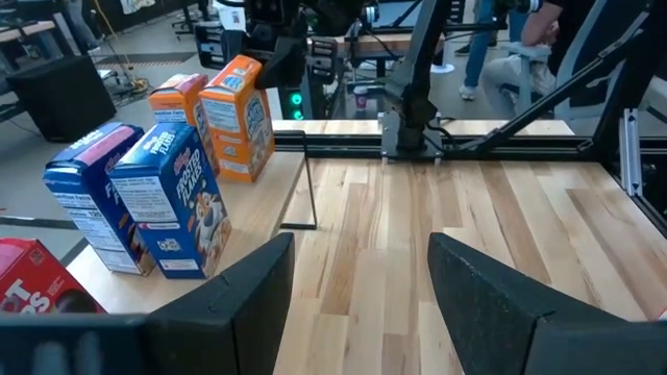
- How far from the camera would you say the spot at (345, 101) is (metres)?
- 2.610 metres
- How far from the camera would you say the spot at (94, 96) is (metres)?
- 3.125 metres
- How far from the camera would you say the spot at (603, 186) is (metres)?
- 0.599 metres
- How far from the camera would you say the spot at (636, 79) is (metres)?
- 0.561 metres
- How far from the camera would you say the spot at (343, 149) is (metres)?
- 0.739 metres
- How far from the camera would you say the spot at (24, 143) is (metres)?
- 2.994 metres
